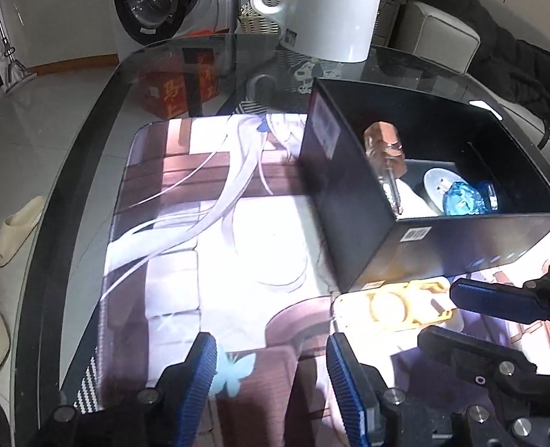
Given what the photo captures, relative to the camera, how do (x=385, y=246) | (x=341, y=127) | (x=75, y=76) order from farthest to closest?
(x=75, y=76) → (x=341, y=127) → (x=385, y=246)

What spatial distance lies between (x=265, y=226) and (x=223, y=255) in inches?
1.33

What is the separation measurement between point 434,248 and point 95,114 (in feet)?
1.13

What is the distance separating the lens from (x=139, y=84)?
0.33m

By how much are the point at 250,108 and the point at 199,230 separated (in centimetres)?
15.5

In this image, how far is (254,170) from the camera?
21.8cm

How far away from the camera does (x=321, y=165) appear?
0.588 ft

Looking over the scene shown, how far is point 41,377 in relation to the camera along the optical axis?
116mm

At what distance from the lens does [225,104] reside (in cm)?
28.2

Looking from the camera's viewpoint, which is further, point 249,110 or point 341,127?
point 249,110

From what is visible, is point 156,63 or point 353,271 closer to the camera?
point 353,271

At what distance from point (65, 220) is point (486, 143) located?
358mm

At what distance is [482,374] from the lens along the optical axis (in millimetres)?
86

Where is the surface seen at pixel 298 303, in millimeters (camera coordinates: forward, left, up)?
(159, -13, -44)

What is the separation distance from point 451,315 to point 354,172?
0.11m

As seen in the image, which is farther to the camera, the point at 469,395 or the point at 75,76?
the point at 75,76

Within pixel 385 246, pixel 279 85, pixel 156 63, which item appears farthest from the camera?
pixel 156 63

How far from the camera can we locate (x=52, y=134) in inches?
37.70

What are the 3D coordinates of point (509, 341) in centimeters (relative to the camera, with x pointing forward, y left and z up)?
(15.1, -17.2, -7.8)

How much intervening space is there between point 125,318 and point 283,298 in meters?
0.09

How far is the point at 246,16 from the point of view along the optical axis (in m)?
0.74

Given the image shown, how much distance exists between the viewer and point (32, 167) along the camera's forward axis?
2.739 feet

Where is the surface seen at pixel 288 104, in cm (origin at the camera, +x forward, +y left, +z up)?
(29.2, -1.4, 12.5)
